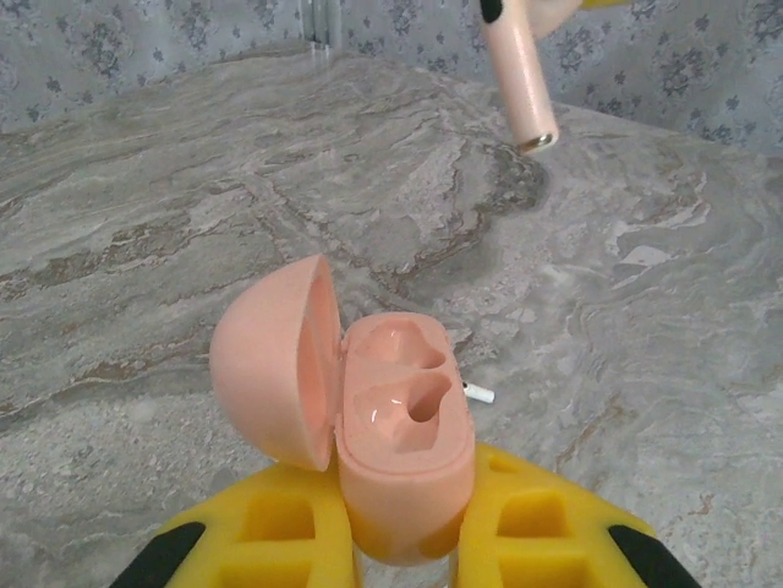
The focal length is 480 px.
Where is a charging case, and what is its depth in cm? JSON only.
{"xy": [398, 417], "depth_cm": 7.6}
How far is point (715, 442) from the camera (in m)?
0.215
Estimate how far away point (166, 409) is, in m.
0.216
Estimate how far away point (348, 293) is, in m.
0.276
